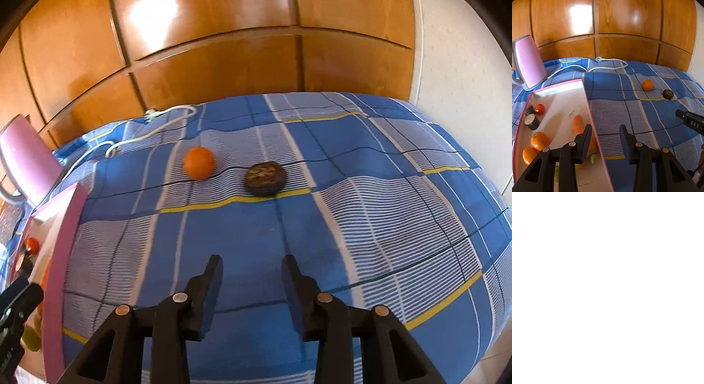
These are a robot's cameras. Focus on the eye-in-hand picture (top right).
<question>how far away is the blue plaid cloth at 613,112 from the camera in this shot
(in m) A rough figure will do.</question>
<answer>About 0.22 metres.</answer>
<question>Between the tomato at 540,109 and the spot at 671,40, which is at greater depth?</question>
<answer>The spot at 671,40.</answer>
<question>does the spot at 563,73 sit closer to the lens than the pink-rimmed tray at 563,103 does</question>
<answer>No.</answer>
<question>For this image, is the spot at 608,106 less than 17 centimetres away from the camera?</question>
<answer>No.</answer>
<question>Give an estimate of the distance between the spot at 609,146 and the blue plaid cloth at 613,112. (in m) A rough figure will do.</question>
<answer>About 0.09 metres.</answer>
